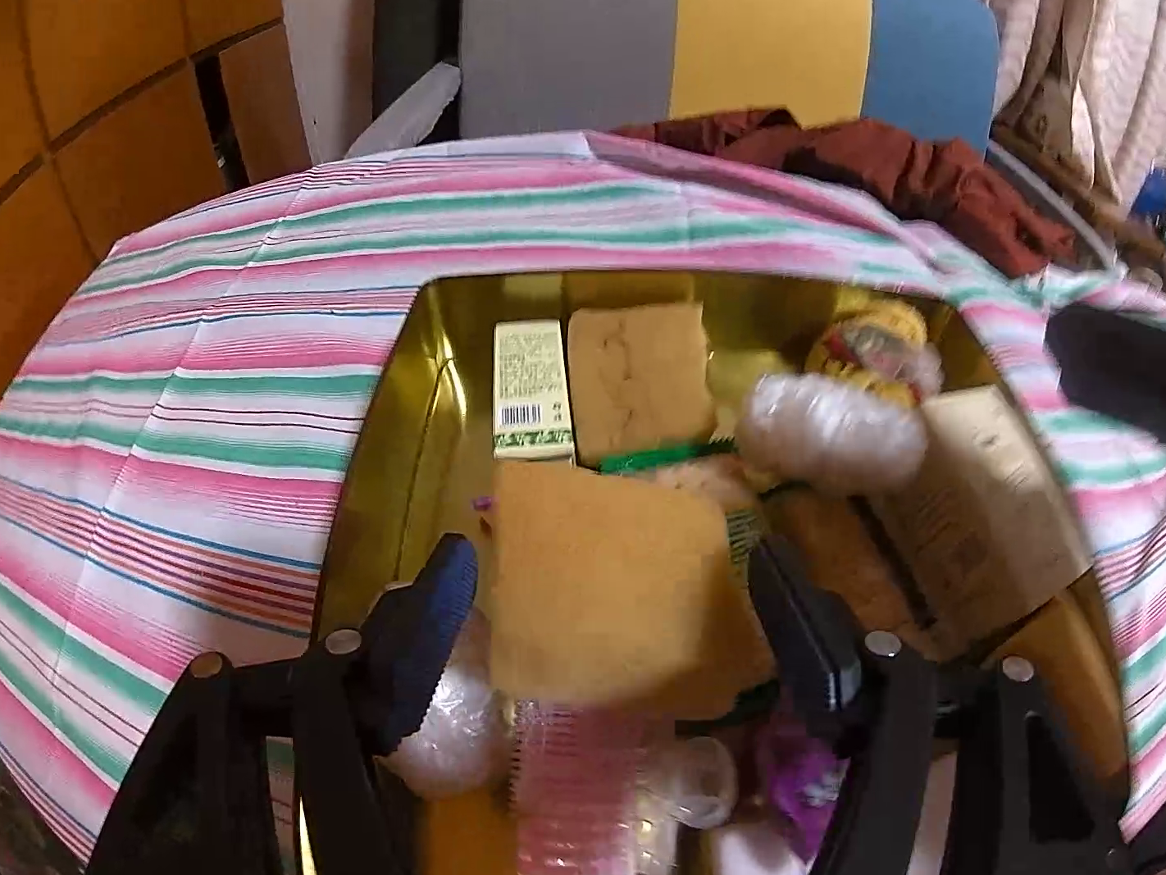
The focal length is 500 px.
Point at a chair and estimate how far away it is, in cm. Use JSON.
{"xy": [705, 22], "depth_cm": 67.4}
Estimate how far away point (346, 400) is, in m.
0.227
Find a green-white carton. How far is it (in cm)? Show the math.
Pixel: (529, 383)
Endpoints: (493, 389), (568, 389)
Size in the image = 568 - 493 = 75 px
Actual size ≈ 3.0 cm
Distance = focal length · actual size / size in the image = 500 · 3.0 / 75 = 20.0 cm
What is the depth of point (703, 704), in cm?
10.5
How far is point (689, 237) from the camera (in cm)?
31.3
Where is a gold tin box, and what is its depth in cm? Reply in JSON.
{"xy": [393, 457], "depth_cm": 18.0}
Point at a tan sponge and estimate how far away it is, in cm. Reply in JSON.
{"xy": [639, 375], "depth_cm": 20.4}
